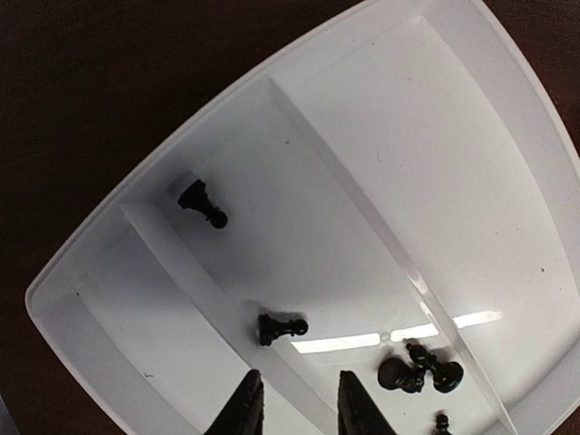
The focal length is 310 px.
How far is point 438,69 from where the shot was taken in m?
0.133

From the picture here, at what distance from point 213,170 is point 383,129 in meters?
0.083

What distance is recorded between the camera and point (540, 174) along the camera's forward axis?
0.453ft

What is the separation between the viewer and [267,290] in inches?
5.64

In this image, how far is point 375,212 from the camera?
140 mm

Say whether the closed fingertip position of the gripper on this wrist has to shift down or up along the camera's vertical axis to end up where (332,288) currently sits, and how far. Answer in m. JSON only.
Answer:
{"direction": "up", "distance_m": 0.023}

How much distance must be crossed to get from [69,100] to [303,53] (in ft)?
0.467

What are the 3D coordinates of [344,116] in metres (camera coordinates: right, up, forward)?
(0.022, 0.052, 0.135)

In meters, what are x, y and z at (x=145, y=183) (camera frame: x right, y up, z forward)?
(-0.062, 0.017, 0.112)

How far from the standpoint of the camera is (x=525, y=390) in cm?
15.3

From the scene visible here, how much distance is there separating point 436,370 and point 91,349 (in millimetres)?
185

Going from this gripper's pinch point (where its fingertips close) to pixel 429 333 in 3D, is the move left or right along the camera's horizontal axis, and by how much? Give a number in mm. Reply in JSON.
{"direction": "right", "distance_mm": 69}

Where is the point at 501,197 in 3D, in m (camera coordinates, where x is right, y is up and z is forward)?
(0.110, 0.016, 0.139)

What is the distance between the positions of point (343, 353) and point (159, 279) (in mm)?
102

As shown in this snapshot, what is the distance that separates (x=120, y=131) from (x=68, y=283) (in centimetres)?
8.6

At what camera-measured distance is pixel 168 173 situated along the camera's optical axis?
0.122m

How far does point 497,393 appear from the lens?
0.152 m

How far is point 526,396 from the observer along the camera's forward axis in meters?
0.154

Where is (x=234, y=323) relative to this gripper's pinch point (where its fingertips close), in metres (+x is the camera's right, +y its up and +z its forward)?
(-0.033, 0.005, 0.051)

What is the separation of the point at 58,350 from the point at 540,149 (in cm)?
28.1

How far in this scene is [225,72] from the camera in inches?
5.37

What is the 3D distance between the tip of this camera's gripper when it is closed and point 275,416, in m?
0.081
